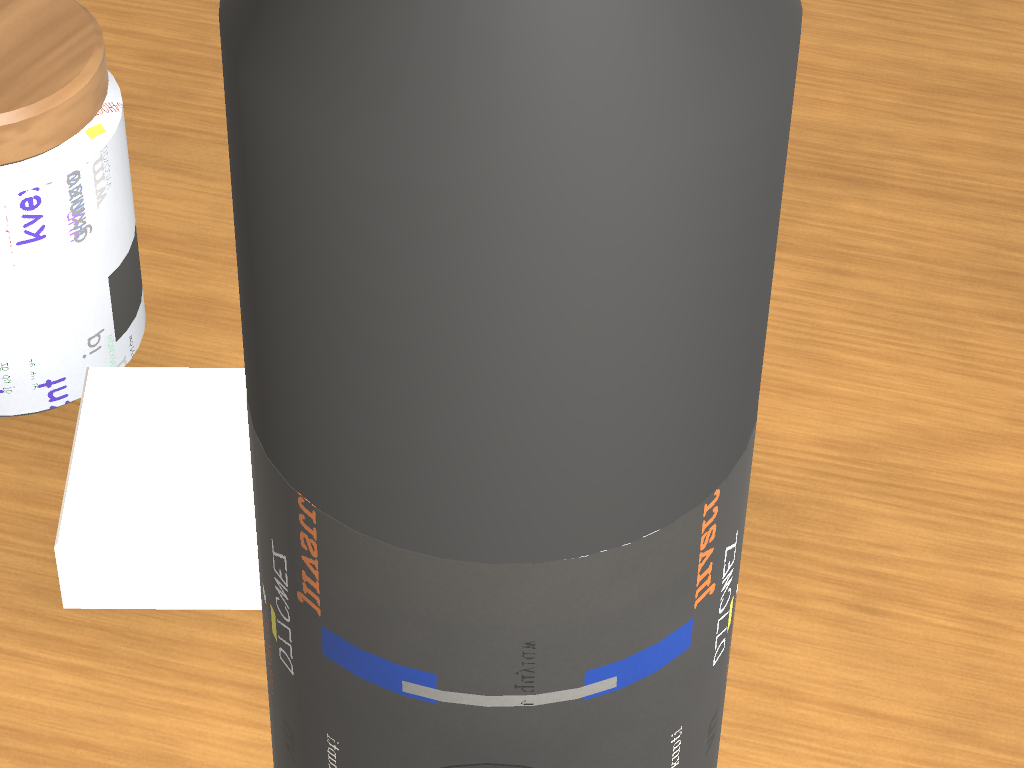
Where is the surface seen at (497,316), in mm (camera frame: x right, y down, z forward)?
(-2, -10, 357)

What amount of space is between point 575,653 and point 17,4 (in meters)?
0.280

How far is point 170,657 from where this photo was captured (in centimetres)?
58.1

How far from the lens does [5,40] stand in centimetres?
60.0

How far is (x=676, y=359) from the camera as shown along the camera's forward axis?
1.226ft

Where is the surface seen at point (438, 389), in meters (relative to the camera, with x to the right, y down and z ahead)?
(-0.011, 0.001, 0.368)

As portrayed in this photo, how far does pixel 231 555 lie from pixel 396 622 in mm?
179

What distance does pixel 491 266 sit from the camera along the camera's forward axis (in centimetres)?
35.1

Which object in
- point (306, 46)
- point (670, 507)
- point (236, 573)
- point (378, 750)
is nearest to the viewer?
point (306, 46)

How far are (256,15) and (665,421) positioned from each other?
8.9 cm

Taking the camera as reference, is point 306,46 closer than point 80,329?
Yes

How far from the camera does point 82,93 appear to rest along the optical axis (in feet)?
1.936

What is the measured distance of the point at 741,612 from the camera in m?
0.595

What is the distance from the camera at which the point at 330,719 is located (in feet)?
1.426

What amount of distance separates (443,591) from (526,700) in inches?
1.15

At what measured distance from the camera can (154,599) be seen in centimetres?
58.9

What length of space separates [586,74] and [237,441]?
0.927ft

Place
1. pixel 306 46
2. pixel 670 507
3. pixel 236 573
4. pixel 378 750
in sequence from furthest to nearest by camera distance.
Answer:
pixel 236 573
pixel 378 750
pixel 670 507
pixel 306 46

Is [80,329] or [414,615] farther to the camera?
[80,329]

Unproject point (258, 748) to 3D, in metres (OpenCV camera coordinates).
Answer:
(-0.058, 0.083, 0.561)

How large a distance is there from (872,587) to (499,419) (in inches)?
9.92

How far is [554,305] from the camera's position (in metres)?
0.356
